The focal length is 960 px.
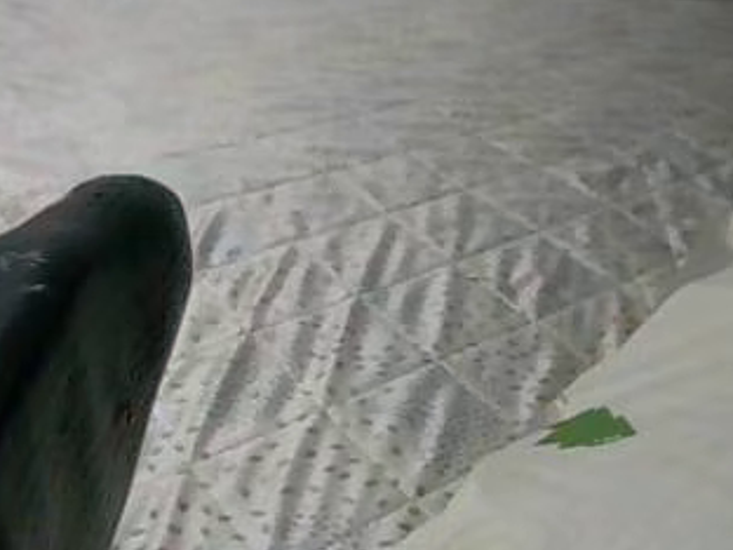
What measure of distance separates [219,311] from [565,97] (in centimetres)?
52.1

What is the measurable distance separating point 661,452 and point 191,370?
0.354 m

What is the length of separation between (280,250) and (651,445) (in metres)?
0.426

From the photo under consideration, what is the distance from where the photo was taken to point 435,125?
999 millimetres

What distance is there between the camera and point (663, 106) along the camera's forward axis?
3.452ft

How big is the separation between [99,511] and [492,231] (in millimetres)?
763

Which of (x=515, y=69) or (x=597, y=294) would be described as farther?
(x=515, y=69)

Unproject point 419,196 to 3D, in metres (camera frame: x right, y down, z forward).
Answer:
(0.049, -0.073, 0.880)

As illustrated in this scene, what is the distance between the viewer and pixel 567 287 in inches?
30.45

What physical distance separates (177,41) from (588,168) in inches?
21.38

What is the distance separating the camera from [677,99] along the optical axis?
1071 mm

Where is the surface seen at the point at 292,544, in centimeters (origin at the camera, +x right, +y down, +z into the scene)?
(-4.1, 15.1, 56.5)

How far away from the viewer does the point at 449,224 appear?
0.844 meters

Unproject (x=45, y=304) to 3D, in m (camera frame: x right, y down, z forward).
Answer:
(-0.024, 0.002, 0.073)

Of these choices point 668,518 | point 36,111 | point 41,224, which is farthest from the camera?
point 36,111

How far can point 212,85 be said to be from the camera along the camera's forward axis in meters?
1.069

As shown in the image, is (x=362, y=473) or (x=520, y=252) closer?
(x=362, y=473)

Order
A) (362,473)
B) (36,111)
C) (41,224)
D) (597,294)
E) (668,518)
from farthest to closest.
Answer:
(36,111) > (597,294) > (362,473) > (668,518) > (41,224)

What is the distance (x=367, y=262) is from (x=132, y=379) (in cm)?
70.1

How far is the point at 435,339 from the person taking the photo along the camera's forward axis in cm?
71.6

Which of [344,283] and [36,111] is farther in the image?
[36,111]

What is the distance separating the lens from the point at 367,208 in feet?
2.829

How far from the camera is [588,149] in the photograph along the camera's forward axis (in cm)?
96.3
